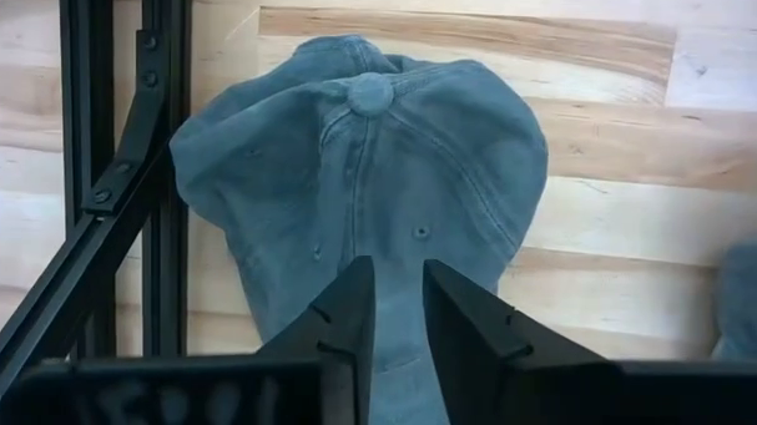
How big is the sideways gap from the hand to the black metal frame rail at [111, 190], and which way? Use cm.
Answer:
Left: 15.6 centimeters.
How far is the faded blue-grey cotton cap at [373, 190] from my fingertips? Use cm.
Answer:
~8.5 centimeters.
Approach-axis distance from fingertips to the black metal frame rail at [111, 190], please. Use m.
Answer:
~0.122 meters.
